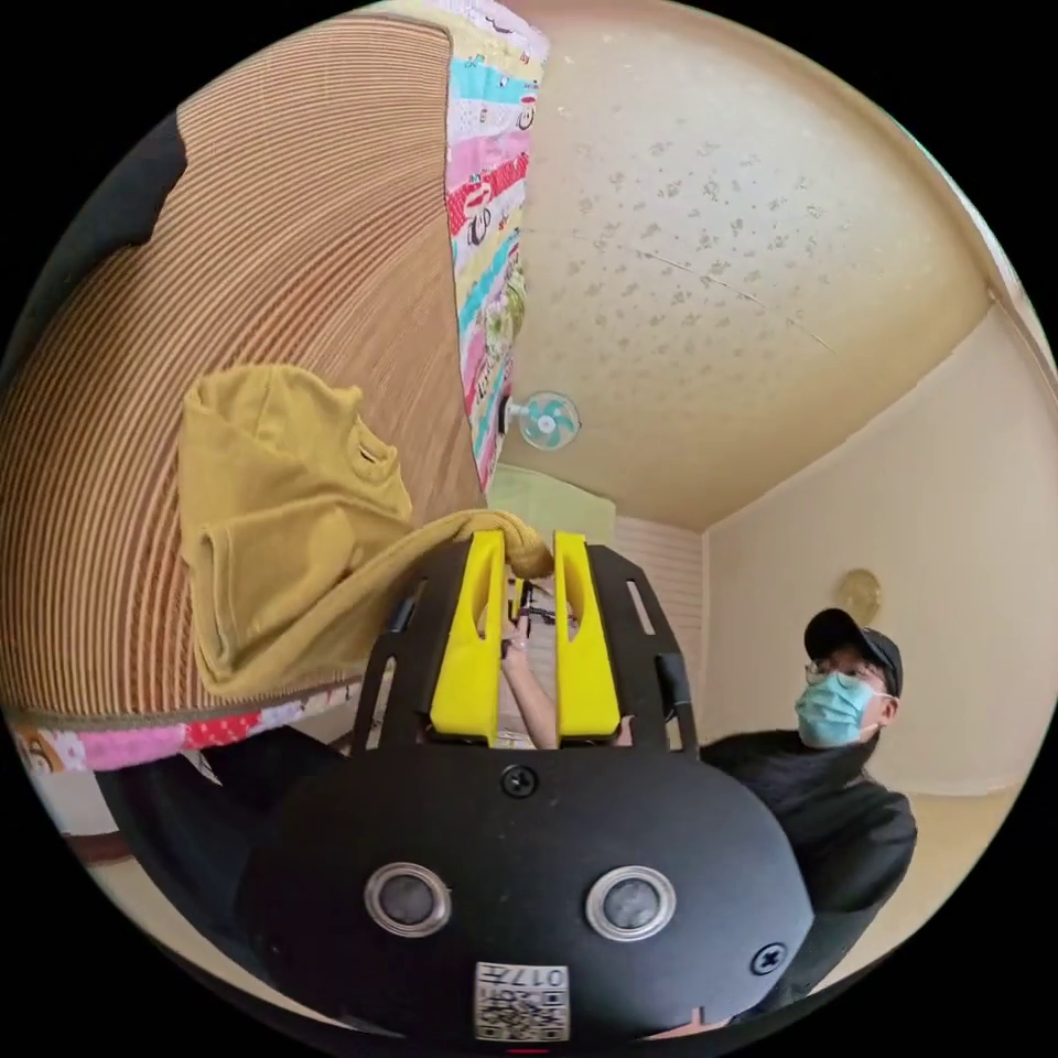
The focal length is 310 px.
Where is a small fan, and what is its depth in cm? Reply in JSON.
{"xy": [546, 420], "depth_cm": 184.3}
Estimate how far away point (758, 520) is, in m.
2.697
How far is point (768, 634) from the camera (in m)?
2.318
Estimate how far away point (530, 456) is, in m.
2.653
